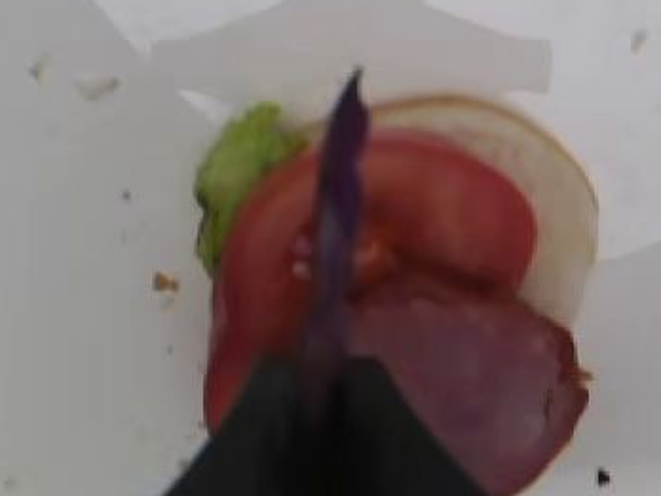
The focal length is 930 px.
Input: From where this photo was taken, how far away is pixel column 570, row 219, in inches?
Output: Pixel column 570, row 219 sits 7.9 in from the camera.
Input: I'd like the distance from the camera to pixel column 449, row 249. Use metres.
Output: Pixel column 449, row 249 sits 0.186 m from the camera.
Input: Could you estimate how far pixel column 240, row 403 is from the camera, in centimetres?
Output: Pixel column 240, row 403 is at a depth of 10.3 cm.
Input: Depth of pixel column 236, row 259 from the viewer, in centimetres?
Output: Pixel column 236, row 259 lies at roughly 18.5 cm from the camera.
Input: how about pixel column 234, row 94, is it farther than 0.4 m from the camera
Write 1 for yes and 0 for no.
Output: 0
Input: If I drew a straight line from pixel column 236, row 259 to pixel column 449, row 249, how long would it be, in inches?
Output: The vector from pixel column 236, row 259 to pixel column 449, row 249 has a length of 1.7 in.
